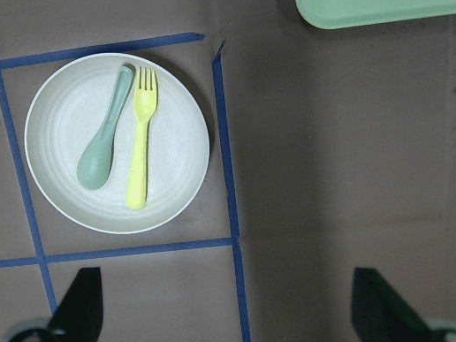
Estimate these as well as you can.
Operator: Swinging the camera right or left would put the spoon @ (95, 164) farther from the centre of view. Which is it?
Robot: right
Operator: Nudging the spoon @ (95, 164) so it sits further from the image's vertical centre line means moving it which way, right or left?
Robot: left
